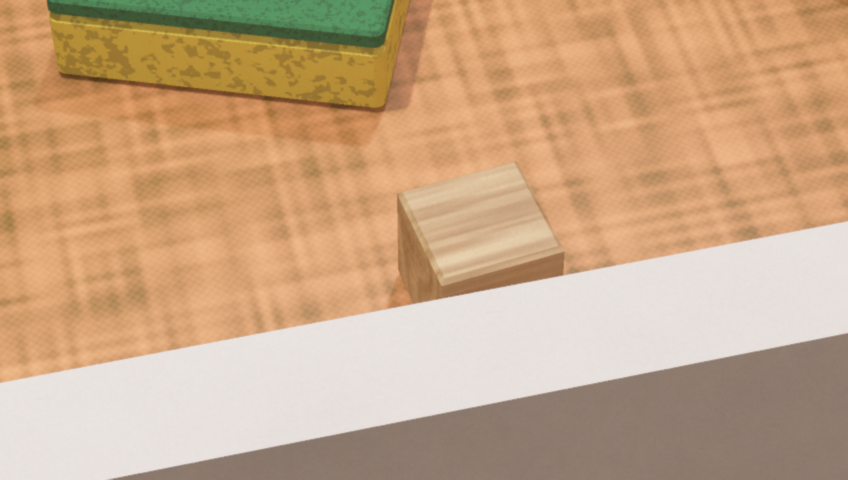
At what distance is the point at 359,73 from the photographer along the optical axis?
2.041 feet

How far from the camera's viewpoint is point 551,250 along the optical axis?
22.14 inches

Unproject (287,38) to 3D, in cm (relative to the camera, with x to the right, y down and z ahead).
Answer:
(-3.4, -5.1, 61.7)

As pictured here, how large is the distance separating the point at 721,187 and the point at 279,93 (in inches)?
4.57

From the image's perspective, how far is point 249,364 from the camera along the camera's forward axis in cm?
34.6

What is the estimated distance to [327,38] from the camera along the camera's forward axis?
0.615m

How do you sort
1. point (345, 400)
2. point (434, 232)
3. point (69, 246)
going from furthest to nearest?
point (69, 246) > point (434, 232) > point (345, 400)

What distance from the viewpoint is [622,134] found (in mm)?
627

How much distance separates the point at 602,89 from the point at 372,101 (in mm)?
60

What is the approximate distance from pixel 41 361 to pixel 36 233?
0.133ft

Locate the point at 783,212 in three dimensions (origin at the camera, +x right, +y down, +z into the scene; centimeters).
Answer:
(9.0, -0.7, 60.9)

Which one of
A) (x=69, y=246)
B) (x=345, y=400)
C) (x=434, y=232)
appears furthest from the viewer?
(x=69, y=246)

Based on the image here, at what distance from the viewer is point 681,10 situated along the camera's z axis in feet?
2.156

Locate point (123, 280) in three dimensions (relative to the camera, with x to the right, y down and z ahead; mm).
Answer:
(-73, 10, 596)

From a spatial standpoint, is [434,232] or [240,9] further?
[240,9]

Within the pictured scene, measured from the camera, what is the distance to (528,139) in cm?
62.6

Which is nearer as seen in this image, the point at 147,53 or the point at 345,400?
the point at 345,400

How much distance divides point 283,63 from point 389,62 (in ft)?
0.091

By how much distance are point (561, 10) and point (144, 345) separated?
154mm

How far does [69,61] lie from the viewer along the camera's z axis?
636 millimetres

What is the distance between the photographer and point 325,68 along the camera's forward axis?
0.623m

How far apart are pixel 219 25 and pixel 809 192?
154 millimetres
